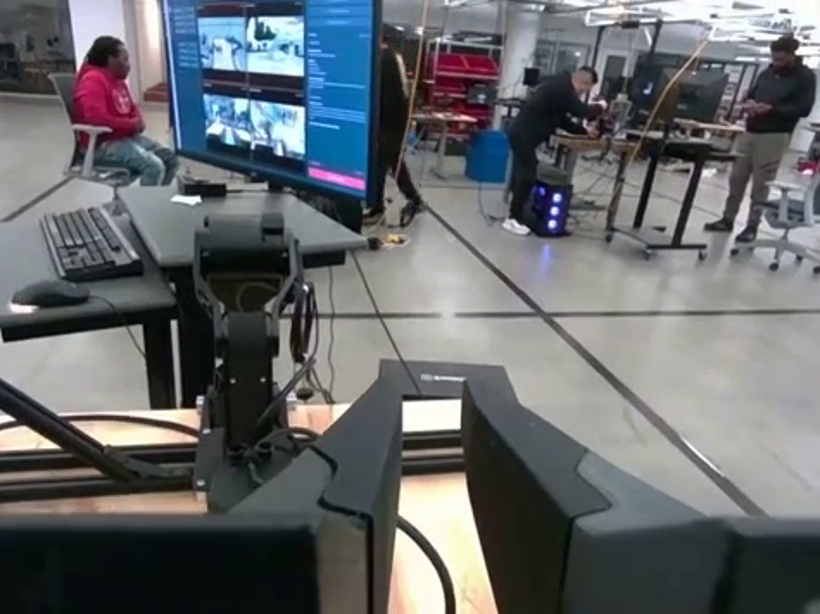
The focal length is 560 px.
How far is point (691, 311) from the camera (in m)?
3.793
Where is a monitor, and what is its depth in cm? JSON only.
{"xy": [271, 52], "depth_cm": 109.2}
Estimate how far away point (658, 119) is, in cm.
466.0
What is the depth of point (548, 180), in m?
4.944
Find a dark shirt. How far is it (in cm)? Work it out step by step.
Pixel: (782, 88)
Edges: (781, 71), (781, 131)
Apparent size = 131 - 71 = 60 px
Actual size ~ 48.4 cm
Depth = focal length * actual size / apparent size = 560 * 48.4 / 60 = 451.7 cm
